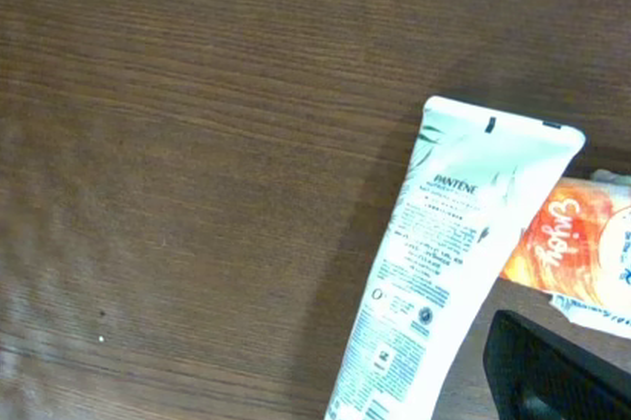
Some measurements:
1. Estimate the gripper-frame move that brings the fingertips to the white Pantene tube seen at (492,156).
Right by 116 mm, down by 25 mm and forward by 138 mm.
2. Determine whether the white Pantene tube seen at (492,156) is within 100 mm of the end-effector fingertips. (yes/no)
No.
